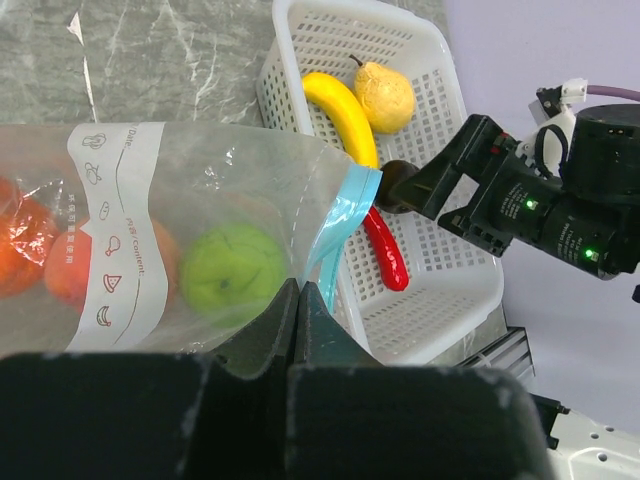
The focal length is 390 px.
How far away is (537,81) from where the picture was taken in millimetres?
641

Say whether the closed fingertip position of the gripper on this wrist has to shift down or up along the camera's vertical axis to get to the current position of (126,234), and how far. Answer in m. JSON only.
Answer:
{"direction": "up", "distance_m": 0.023}

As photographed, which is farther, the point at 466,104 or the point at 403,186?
the point at 466,104

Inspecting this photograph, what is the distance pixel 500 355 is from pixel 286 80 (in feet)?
1.904

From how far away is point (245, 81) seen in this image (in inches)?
15.99

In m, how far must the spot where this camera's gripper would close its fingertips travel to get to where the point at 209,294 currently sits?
0.114

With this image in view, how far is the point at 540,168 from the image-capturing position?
336mm

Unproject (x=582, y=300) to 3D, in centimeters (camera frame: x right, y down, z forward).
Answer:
(44.1, 9.7, 64.6)

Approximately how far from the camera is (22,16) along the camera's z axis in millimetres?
289

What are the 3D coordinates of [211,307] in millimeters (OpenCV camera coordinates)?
(-67, 41, 244)

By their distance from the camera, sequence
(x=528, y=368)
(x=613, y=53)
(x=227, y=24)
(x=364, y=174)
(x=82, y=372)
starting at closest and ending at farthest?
(x=82, y=372) → (x=364, y=174) → (x=227, y=24) → (x=613, y=53) → (x=528, y=368)

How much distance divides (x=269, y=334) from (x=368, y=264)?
390mm

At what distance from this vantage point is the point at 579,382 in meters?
0.672

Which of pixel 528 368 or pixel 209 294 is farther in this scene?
pixel 528 368

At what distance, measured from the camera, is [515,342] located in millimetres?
698

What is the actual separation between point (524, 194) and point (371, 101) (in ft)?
0.682

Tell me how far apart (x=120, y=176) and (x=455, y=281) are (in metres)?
0.410

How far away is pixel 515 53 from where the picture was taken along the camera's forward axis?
0.659 m

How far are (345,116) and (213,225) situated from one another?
0.258 meters

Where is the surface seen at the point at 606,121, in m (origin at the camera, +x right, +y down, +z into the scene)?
(0.178, -0.075, 0.239)

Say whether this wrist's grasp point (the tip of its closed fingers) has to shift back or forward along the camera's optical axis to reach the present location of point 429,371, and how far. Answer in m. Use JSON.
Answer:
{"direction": "back", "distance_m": 0.116}

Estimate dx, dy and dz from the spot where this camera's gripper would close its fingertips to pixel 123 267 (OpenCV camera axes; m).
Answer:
(-0.111, -0.003, 0.084)

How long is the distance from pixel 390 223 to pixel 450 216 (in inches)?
5.53

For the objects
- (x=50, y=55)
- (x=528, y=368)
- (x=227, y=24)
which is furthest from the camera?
(x=528, y=368)

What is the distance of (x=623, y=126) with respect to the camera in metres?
0.231

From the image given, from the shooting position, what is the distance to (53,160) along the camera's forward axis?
0.799 feet

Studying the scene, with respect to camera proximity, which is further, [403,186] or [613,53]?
[613,53]
